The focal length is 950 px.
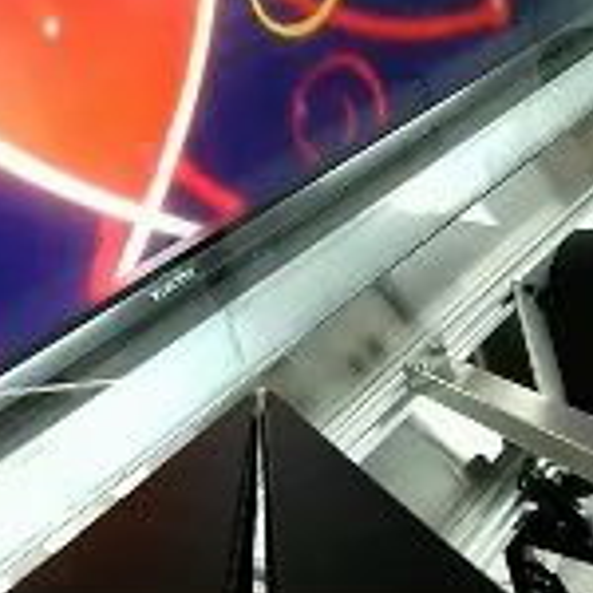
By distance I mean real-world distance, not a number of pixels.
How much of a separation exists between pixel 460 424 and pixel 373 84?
0.718 ft

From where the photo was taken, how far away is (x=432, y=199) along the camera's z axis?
0.59 meters

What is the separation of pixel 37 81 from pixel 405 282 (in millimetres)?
265

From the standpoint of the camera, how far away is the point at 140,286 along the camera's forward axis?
0.44 metres

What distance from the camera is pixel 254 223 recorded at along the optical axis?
1.610 feet

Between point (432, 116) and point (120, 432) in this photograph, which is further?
point (432, 116)

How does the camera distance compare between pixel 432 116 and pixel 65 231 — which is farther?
pixel 432 116

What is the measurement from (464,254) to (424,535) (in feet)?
1.68

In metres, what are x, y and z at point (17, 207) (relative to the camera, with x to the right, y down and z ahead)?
(-0.115, -0.037, 0.388)

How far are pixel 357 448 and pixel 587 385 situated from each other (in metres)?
0.22

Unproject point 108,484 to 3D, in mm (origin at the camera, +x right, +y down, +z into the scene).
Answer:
(-83, 83, 418)

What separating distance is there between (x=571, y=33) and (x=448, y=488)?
0.35 m

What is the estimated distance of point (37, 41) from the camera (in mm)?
387

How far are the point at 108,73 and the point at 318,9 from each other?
147mm

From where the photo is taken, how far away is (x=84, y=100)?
0.41m

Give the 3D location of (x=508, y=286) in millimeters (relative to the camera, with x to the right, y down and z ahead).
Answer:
(138, -7, 629)

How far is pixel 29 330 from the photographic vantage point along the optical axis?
0.40m

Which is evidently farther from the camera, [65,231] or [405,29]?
[405,29]

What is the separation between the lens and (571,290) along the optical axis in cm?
64.7

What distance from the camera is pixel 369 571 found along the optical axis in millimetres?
114

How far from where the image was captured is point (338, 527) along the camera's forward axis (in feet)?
0.41
